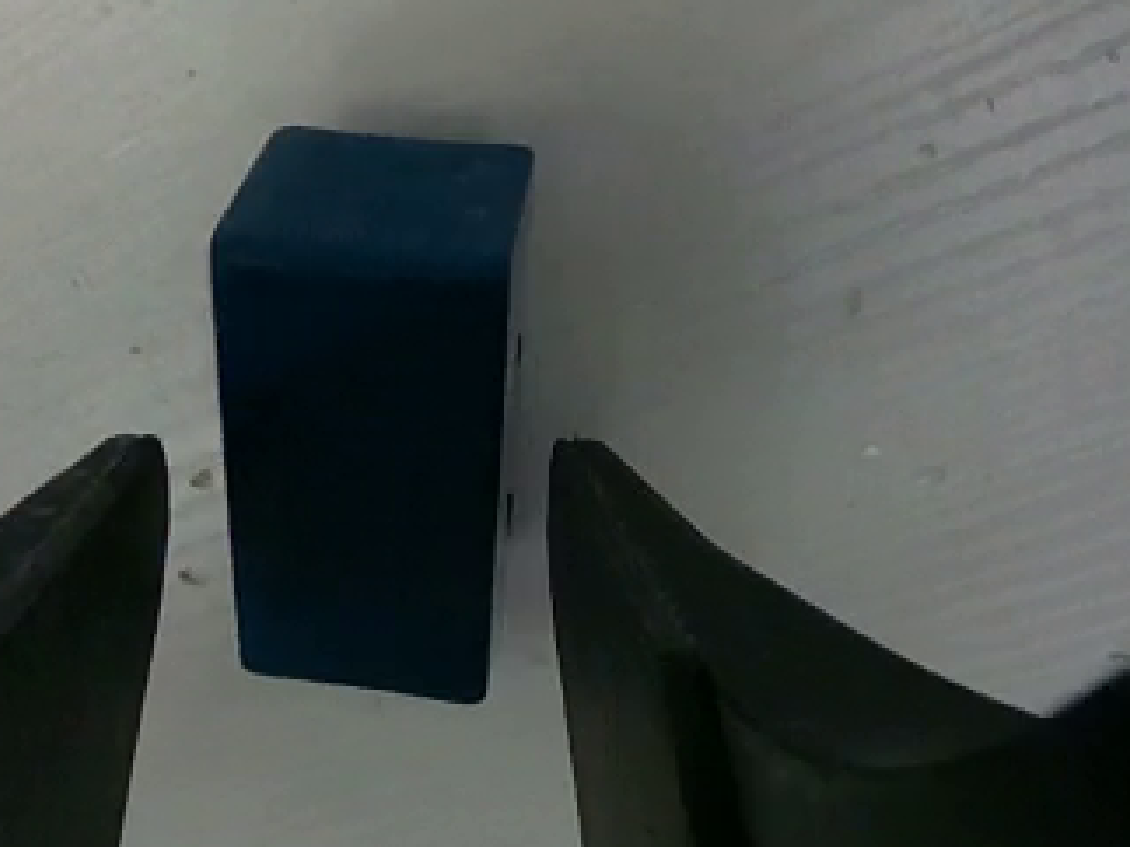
> Longest visible extent of the blue block at x=369, y=376? Report lengths in cm.
6.4
> What's the blue block at x=369, y=376's width? Report lengths in cm.
2.9
> Find the depth of the blue block at x=369, y=376. Report lengths in cm.
13.6
